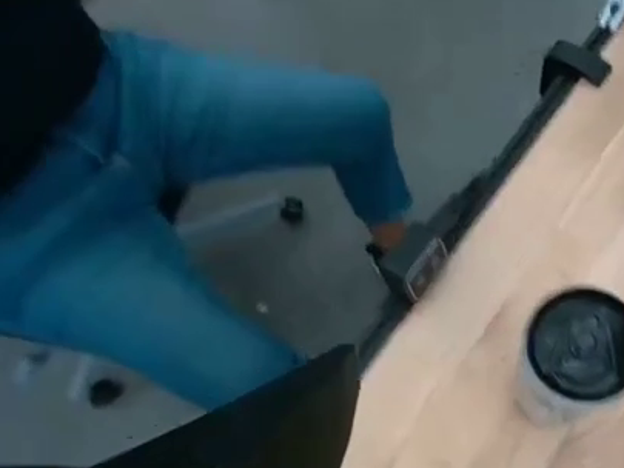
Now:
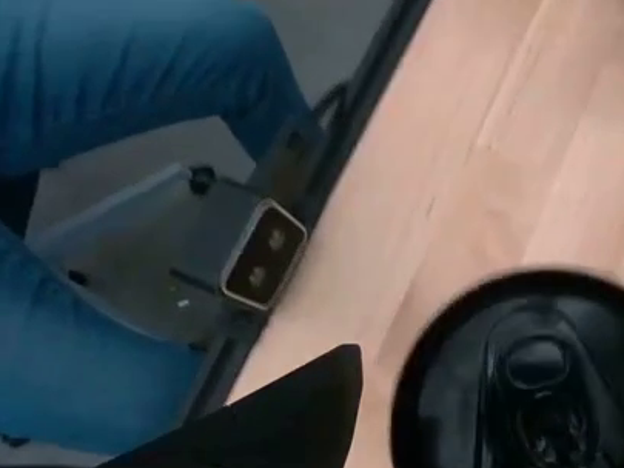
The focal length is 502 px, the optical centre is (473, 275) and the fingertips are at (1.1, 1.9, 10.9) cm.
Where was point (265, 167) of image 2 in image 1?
[437, 216]
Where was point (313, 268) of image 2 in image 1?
[443, 285]
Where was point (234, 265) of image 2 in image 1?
[416, 271]
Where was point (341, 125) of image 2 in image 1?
[472, 200]
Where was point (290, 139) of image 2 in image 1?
[451, 202]
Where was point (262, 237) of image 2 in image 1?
[431, 258]
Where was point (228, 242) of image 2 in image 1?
[415, 257]
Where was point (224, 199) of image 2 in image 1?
[415, 231]
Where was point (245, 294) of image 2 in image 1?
[414, 289]
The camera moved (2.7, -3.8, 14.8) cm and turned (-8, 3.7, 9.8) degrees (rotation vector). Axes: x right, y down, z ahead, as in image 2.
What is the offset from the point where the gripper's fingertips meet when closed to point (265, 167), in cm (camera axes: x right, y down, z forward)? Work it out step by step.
Match in image 1: (437, 216)
Lens distortion: small
Corrected for the turn = (437, 216) rotated by (8, -3.7, -9.8) degrees = (387, 153)
Parallax in x = 387 - 265 = 122 px
Pixels from centre = 387 - 473 = -86 px
Depth = (focal length * move right - pixels from centre * move ahead) / parallax = (502 * 2.7 - (-86) * 14.8) / 122 = (1355.4 - (-1272.8)) / 122 = 2628.2 / 122 = 21.5 cm
Right of the camera = (x - centre x) * depth / focal length = (265 - 473) * 21.5 / 502 = -8.9 cm
Down from the camera = (y - centre y) * depth / focal length = (167 - 275) * 21.5 / 502 = -4.6 cm
From the fingertips = (right, down, depth) - fingertips = (-8.9, -4.6, 21.5) - (1.1, 1.9, 10.9) = (-10.0, -6.5, 10.6) cm
Between the fingers? no
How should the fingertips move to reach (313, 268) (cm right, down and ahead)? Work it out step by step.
Match in image 1: (443, 285)
Lens distortion: small
Corrected for the turn = (443, 285) rotated by (8, -3.7, -9.8) degrees = (406, 223)
Parallax in x = 406 - 313 = 93 px
Pixels from centre = 406 - 473 = -67 px
Depth = (focal length * move right - pixels from centre * move ahead) / parallax = (502 * 2.7 - (-67) * 14.8) / 93 = (1355.4 - (-991.6)) / 93 = 2347 / 93 = 25.2 cm
Right of the camera = (x - centre x) * depth / focal length = (313 - 473) * 25.2 / 502 = -8.0 cm
Down from the camera = (y - centre y) * depth / focal length = (268 - 275) * 25.2 / 502 = -0.4 cm
From the fingertips = (right, down, depth) - fingertips = (-8.0, -0.4, 25.2) - (1.1, 1.9, 10.9) = (-9.1, -2.3, 14.3) cm
Between the fingers? no
